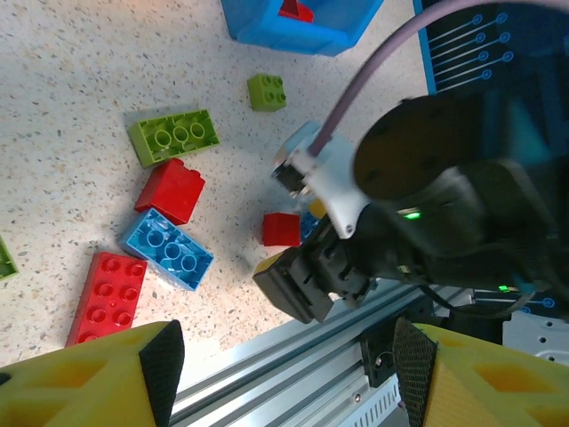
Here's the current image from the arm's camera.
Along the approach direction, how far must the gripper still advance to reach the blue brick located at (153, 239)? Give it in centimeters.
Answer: 14.6 centimeters
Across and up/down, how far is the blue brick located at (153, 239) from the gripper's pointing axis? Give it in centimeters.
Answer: 9.9 centimeters left, 5.9 centimeters down
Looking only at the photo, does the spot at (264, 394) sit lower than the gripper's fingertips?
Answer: yes
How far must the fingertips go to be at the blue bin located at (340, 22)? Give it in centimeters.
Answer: 39.8 centimeters
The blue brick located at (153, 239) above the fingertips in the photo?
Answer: yes
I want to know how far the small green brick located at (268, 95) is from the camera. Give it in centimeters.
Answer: 34.1 centimeters
